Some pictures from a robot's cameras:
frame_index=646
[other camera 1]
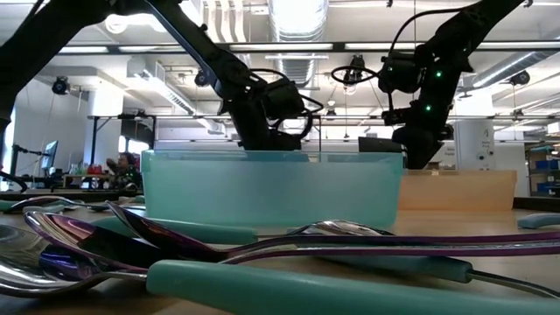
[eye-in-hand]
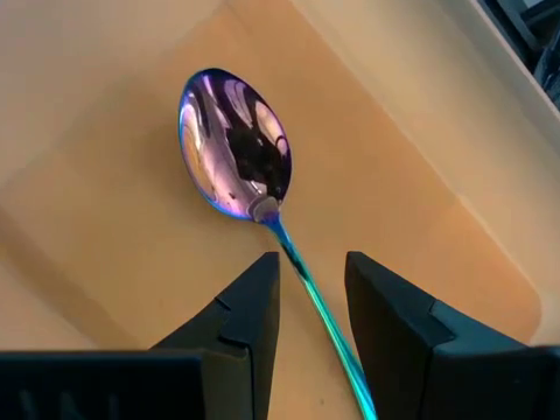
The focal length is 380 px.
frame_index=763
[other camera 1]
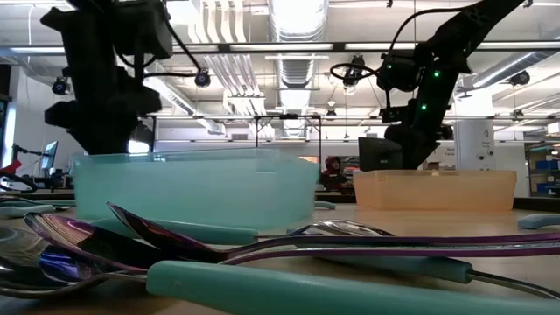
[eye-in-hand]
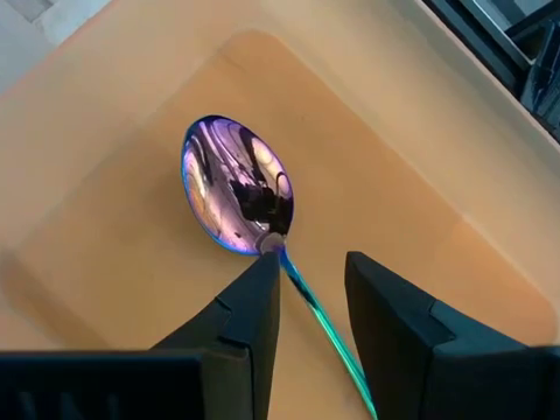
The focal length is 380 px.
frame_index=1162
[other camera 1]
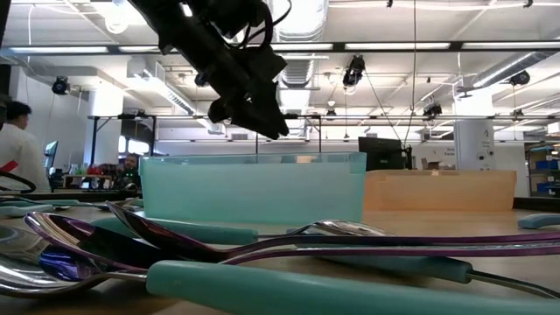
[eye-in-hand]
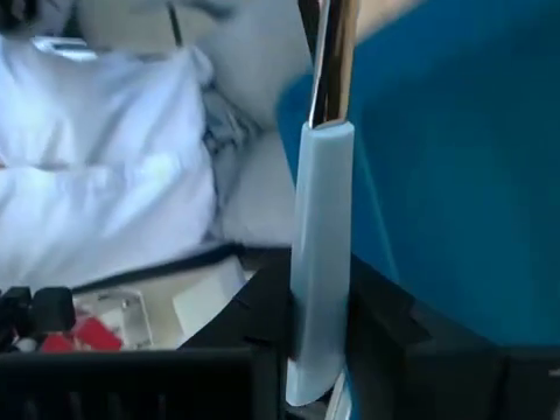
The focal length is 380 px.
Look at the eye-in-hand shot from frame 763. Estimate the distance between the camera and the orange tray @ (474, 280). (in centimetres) 20 centimeters
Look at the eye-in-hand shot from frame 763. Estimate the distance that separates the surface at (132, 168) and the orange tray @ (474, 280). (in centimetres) 18 centimeters
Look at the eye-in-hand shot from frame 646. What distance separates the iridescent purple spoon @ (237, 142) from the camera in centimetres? 14 centimeters
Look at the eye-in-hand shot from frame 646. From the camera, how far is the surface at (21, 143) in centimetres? 15 centimeters
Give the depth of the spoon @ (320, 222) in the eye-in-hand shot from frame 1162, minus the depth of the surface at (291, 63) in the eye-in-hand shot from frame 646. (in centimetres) -10 centimeters
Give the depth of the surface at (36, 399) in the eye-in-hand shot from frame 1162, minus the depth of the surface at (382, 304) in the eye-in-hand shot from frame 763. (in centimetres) -4 centimeters
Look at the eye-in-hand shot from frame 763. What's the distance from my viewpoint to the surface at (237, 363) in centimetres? 5 centimeters
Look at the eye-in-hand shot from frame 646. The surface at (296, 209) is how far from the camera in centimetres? 18 centimeters
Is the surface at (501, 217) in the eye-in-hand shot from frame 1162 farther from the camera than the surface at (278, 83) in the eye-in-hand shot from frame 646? yep
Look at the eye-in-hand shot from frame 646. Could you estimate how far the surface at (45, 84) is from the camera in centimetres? 15 centimeters
